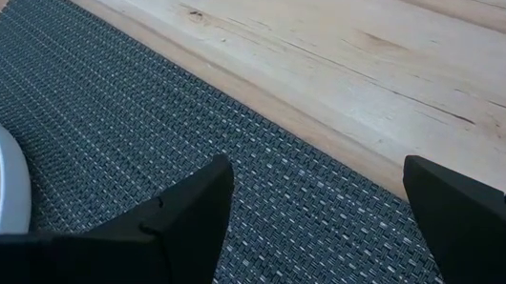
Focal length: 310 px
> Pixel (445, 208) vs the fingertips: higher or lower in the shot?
In the shot, pixel (445, 208) appears lower than the fingertips.
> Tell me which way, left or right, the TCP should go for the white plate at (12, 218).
For the white plate, it's left.
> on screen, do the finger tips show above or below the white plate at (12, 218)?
In the shot, the finger tips are above the white plate at (12, 218).
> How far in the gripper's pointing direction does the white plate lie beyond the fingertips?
Roughly 4.5 centimeters.
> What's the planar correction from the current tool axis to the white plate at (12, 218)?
Shift 16.6 centimeters left and 5.9 centimeters down.
